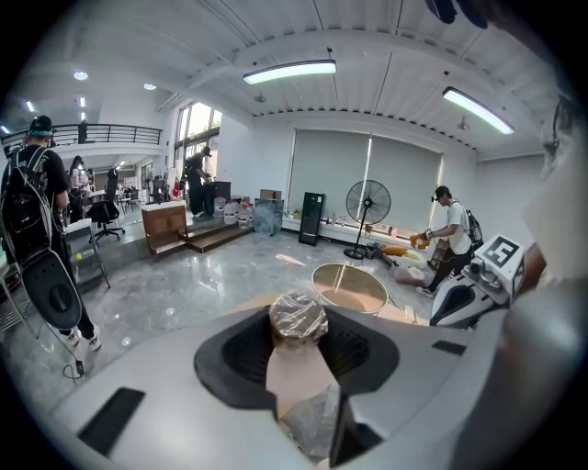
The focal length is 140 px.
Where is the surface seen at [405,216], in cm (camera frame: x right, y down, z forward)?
(262.6, -43.5, 272.1)

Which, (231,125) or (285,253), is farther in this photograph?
(231,125)

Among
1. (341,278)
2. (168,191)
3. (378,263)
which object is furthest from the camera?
(168,191)

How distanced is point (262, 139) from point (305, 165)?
55.90 inches

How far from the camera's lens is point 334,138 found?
2.793 meters

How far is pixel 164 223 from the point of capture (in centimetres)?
157.0

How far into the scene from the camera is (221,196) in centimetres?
323.7

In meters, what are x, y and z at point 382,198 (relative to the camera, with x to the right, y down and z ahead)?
(1.573, -0.636, 2.164)

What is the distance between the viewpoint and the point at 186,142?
4.537 metres

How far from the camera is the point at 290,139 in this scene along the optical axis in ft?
10.029

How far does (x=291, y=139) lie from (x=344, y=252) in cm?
297.6

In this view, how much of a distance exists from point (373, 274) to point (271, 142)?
3757mm

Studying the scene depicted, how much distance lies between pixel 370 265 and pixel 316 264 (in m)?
1.052

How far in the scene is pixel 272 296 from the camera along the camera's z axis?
791mm

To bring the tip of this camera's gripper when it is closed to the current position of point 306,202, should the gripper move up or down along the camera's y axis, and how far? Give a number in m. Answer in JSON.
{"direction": "up", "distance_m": 0.698}

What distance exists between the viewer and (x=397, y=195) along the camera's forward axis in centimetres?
267.7

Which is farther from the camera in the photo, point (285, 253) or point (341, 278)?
point (285, 253)

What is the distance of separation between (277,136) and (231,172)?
167.0 cm

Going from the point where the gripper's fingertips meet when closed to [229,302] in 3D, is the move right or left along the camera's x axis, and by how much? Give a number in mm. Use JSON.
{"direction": "left", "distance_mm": 652}

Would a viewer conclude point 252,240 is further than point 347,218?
No

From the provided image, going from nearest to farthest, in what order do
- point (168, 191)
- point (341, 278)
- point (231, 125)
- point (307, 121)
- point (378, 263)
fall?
point (341, 278) → point (378, 263) → point (307, 121) → point (231, 125) → point (168, 191)

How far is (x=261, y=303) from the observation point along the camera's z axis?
0.731 meters

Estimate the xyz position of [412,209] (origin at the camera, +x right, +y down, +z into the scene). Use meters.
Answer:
(2.760, -0.582, 2.630)

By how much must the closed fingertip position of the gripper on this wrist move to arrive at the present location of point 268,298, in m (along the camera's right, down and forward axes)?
(-0.155, 0.328, 0.664)

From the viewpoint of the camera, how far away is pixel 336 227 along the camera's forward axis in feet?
10.371

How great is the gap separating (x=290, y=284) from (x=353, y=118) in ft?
11.113

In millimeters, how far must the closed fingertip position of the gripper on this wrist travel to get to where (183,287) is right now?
1792
